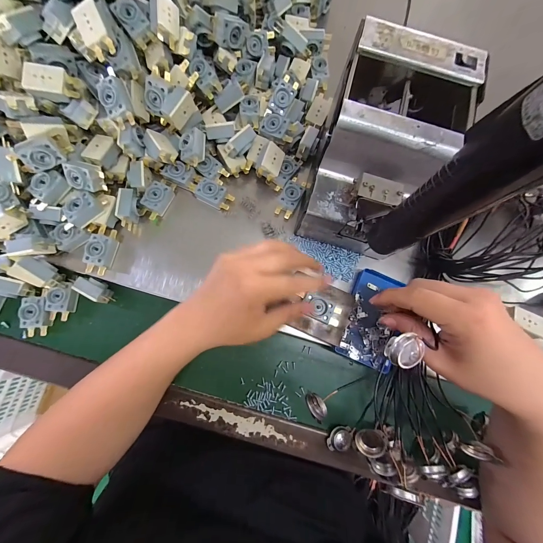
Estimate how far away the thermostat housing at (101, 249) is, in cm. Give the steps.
Opposite edges: (112, 229), (99, 276)
Physical size ≈ 6.0 cm
Size in pixels = √((112 - 99)² + (276 - 229)²) = 49 px
Focal length ≈ 250 px
Distance from the camera = focal length · physical size / size in pixels = 250 · 6.0 / 49 = 30.6 cm
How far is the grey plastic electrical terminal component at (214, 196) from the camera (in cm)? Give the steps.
Opposite edges: (198, 183), (232, 201)
Physical size ≈ 5.2 cm
Size in pixels = √((232 - 198)² + (201 - 183)²) = 38 px
Distance from the camera = focal length · physical size / size in pixels = 250 · 5.2 / 38 = 34.2 cm
